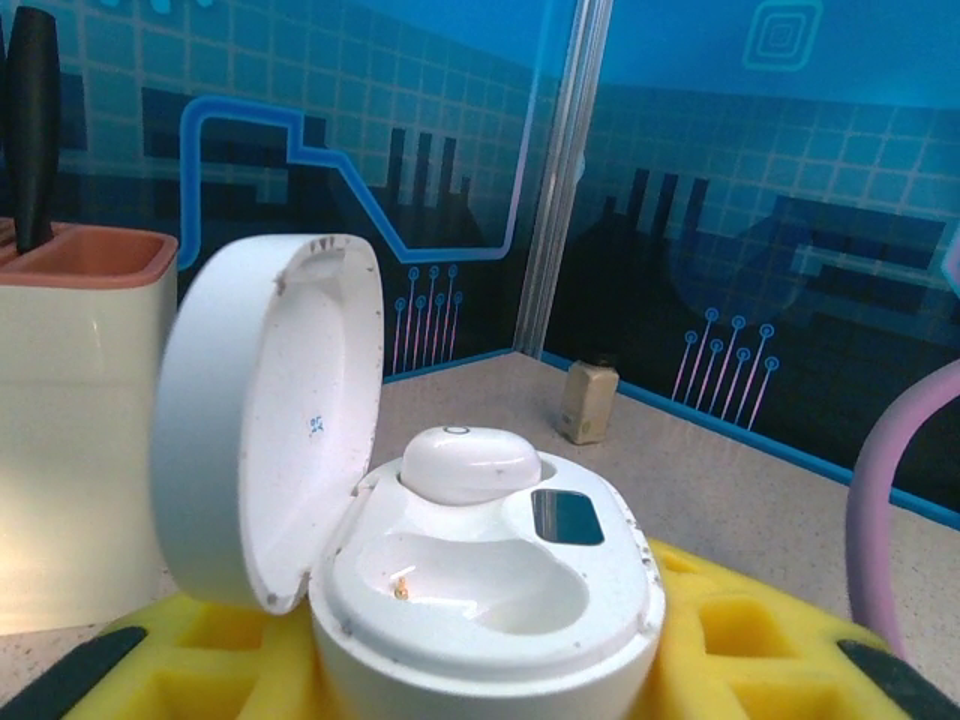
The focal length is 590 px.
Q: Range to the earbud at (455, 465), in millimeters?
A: That's 81 mm.
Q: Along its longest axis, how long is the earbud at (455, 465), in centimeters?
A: I'd put the earbud at (455, 465) at 2.0 cm.
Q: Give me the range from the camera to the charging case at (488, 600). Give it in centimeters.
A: Maybe 6.2 cm.
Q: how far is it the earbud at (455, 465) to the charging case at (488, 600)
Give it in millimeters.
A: Approximately 22 mm.
